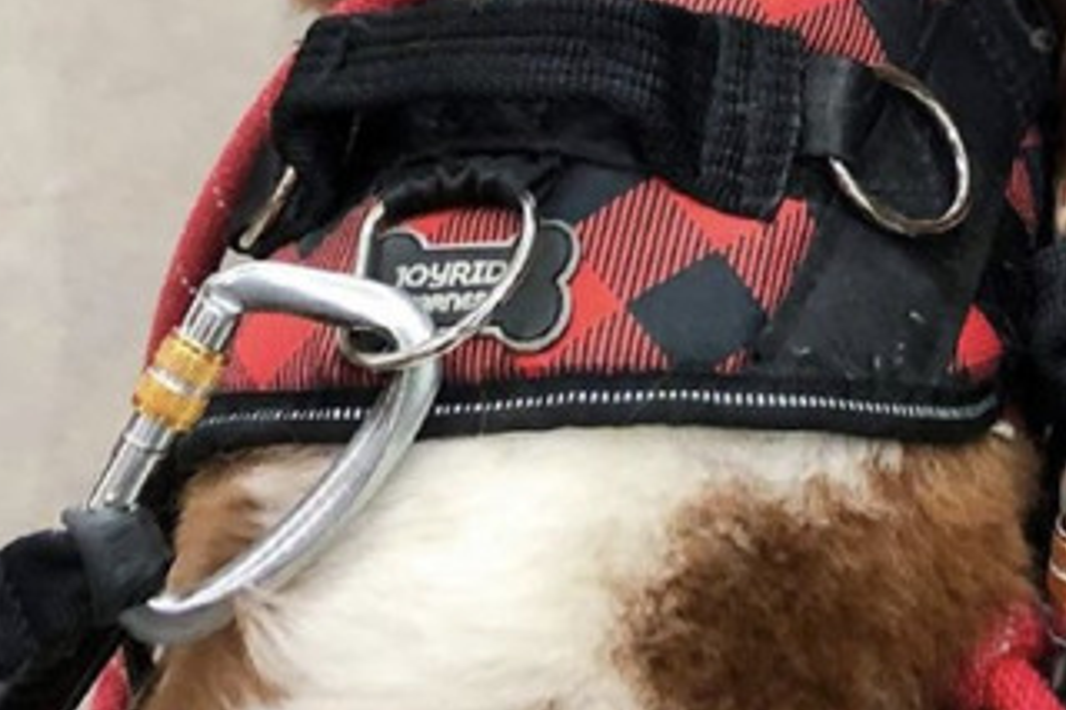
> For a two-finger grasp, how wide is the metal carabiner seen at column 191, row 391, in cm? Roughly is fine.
6
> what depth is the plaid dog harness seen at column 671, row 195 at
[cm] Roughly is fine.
82
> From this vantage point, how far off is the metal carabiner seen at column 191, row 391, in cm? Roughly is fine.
80
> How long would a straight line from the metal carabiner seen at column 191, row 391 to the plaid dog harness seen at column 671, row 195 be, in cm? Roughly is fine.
12
